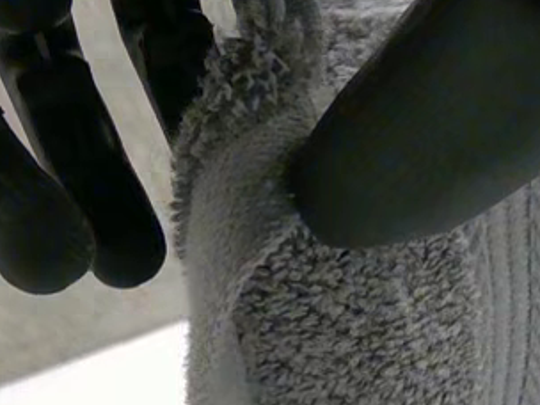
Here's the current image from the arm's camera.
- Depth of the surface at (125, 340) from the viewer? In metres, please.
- Looks like 0.666m.
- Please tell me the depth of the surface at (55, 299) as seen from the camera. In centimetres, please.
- About 63.7cm.
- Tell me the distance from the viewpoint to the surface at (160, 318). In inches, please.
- 26.8in, roughly.
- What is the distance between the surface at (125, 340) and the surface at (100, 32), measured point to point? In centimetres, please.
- About 28.6cm apart.
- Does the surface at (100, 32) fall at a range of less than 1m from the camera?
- yes
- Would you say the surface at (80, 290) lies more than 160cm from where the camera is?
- no
